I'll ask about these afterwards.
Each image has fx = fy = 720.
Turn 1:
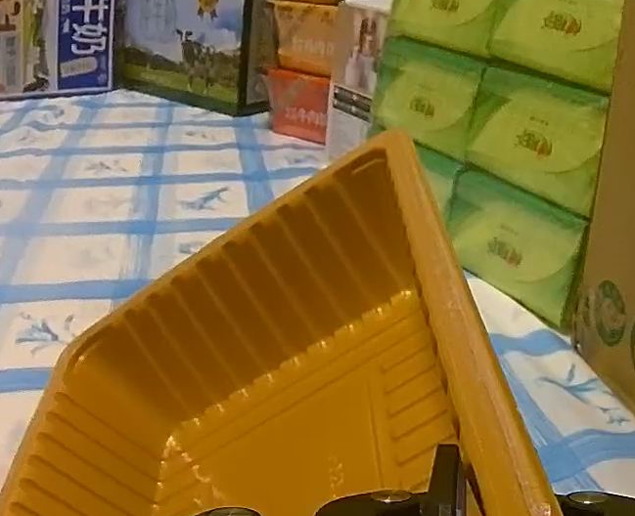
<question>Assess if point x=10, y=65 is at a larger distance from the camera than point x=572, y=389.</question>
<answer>Yep.</answer>
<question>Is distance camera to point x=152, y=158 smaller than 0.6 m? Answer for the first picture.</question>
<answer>Nope.</answer>
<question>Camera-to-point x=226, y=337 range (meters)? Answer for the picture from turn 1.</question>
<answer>0.360 m or so.</answer>
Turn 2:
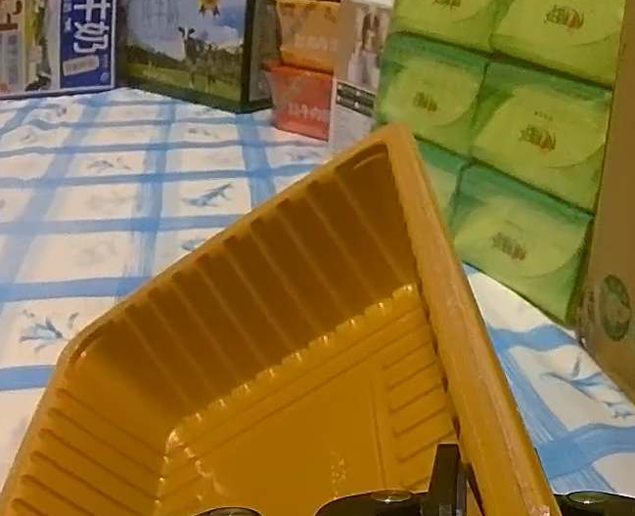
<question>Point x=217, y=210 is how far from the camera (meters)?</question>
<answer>The camera is 0.659 m from point x=217, y=210.</answer>
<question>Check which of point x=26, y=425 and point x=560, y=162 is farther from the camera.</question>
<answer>I'd go with point x=560, y=162.</answer>
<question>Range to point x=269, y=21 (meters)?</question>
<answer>Around 0.927 m.</answer>
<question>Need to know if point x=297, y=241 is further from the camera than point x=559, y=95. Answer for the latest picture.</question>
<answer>Nope.</answer>
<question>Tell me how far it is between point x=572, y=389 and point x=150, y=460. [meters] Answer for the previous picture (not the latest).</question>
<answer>It's about 0.245 m.</answer>
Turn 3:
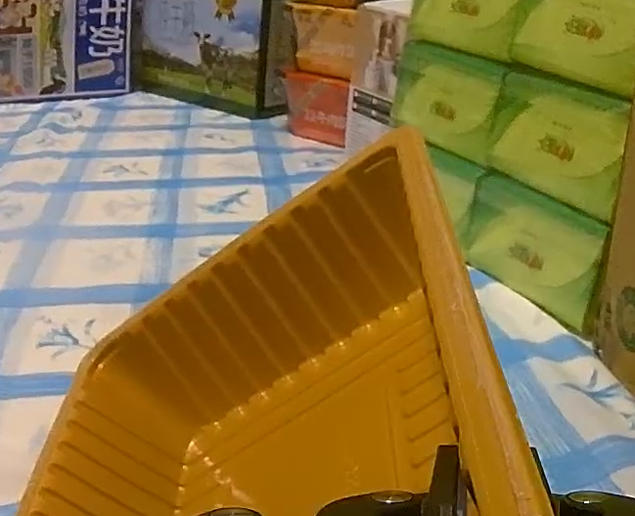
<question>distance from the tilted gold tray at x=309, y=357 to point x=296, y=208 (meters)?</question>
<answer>Estimated: 0.073 m.</answer>
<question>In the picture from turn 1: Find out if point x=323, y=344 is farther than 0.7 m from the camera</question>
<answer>Nope.</answer>
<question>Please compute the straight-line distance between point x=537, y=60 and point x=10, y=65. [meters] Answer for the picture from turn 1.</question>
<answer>Just about 0.871 m.</answer>
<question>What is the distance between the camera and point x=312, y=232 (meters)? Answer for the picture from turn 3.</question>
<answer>0.343 m or so.</answer>
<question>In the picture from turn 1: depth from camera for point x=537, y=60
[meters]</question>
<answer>Looks like 0.486 m.</answer>
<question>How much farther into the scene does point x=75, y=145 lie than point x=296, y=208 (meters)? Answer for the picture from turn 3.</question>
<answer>Something like 0.518 m.</answer>
